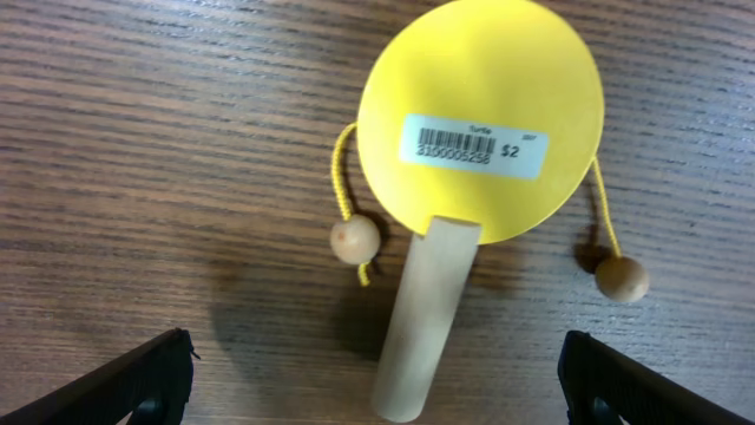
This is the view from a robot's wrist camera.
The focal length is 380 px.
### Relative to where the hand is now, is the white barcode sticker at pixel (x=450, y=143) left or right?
Confirmed: right.

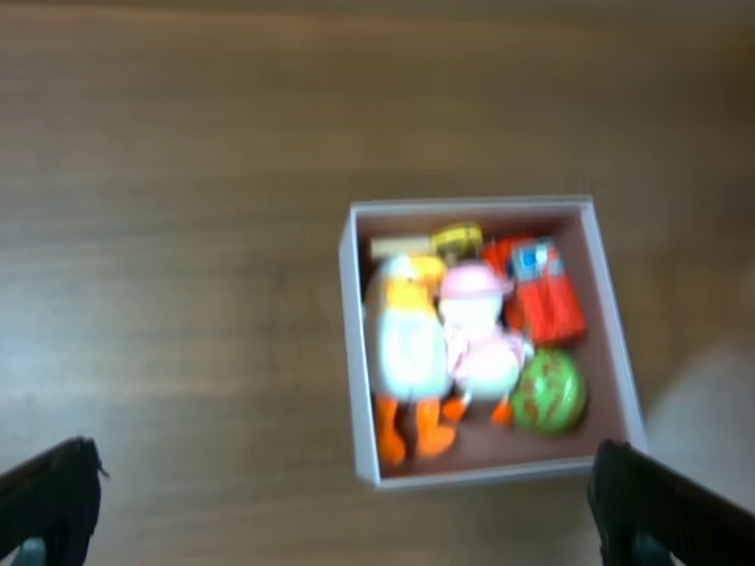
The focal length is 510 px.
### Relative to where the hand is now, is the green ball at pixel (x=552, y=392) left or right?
Confirmed: right.

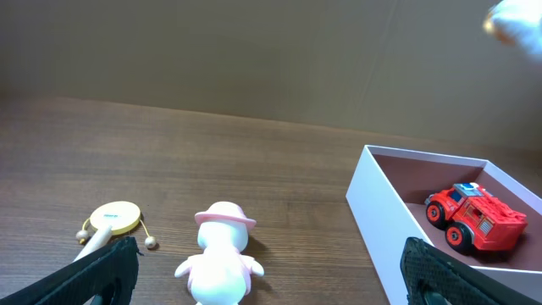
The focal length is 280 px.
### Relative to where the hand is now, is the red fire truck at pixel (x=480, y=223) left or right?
Confirmed: right.

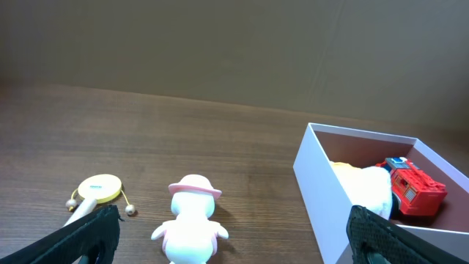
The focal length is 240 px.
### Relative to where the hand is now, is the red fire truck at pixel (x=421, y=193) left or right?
Confirmed: right.

